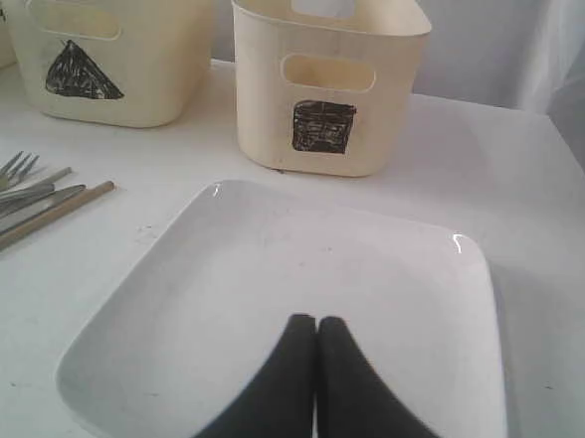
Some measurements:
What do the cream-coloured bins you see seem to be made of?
They seem to be made of plastic.
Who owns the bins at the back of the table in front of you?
I can't tell from the photo who owns them.
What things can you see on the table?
A white tray, two bins with black marks, a fork and other utensils.
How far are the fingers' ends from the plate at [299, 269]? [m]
~0.253m
